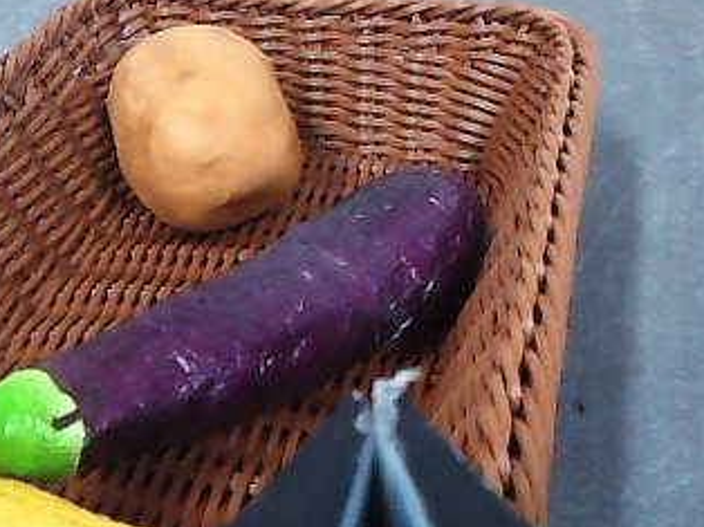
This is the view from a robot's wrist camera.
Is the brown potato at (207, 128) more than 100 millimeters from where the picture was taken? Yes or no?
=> Yes
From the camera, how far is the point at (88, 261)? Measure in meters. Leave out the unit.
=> 0.331
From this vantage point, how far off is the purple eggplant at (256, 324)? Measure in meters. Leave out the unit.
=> 0.245
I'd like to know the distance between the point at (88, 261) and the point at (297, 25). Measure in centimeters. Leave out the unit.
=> 11.5
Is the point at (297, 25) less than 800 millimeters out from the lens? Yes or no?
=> Yes
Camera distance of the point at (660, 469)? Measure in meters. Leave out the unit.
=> 0.271
